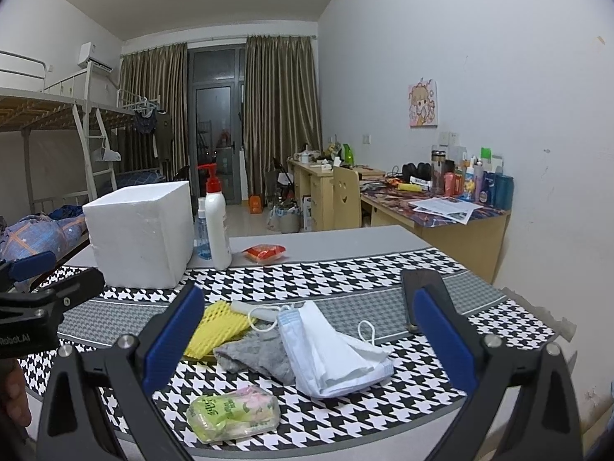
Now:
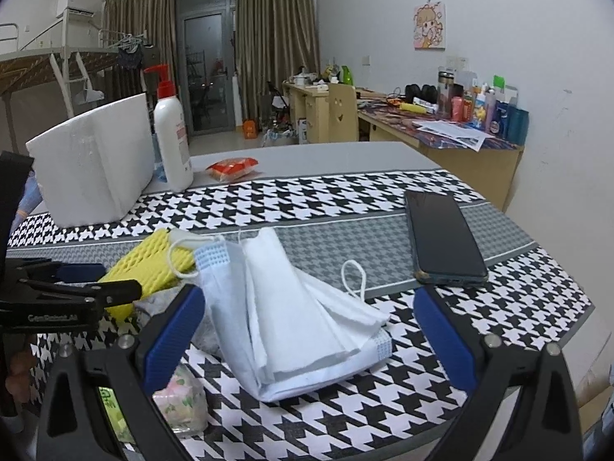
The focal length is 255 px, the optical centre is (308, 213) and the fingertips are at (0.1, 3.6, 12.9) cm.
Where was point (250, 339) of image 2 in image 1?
[312, 361]
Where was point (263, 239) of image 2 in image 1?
[307, 308]
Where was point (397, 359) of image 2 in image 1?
[397, 378]
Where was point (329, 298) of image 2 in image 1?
[352, 341]
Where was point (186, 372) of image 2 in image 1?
[263, 391]
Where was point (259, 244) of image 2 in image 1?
[305, 310]
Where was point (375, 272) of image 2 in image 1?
[380, 328]
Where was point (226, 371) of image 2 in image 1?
[288, 390]
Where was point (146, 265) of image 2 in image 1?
[214, 325]
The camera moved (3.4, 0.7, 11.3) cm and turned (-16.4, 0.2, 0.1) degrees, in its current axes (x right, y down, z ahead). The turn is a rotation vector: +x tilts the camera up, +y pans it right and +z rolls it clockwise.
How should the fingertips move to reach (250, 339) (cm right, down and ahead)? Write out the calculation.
Match in image 1: (312, 361)
Lens distortion: too large to triangulate
Depth ≈ 11.4 cm
Right of the camera ≈ -2.9 cm
Down from the camera ≈ 6.3 cm
From the fingertips = (right, down, depth) - fingertips = (-2.9, 6.3, 11.4) - (0.1, 3.6, 12.9) = (-3.0, 2.7, -1.5) cm
Between the fingers? no
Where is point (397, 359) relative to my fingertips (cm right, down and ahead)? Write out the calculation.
Match in image 1: (397, 378)
Lens distortion: too large to triangulate
Depth ≈ 14.6 cm
Right of the camera ≈ 6.1 cm
Down from the camera ≈ 10.0 cm
From the fingertips = (right, down, depth) - fingertips = (6.1, 10.0, 14.6) - (0.1, 3.6, 12.9) = (6.0, 6.4, 1.7) cm
Between the fingers? no
